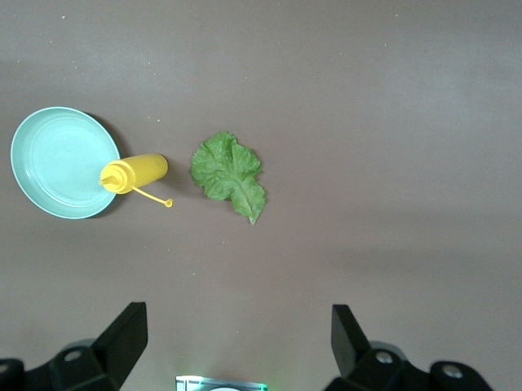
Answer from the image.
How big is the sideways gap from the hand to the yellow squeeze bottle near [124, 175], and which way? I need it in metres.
Left 0.174 metres
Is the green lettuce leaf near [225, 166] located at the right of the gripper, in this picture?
No
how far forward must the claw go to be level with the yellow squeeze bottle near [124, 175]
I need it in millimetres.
271 millimetres
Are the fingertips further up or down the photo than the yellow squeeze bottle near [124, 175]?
Down
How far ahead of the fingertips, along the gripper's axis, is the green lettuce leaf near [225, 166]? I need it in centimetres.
40.0 centimetres
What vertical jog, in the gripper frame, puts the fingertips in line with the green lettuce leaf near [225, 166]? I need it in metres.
Up 0.067 metres
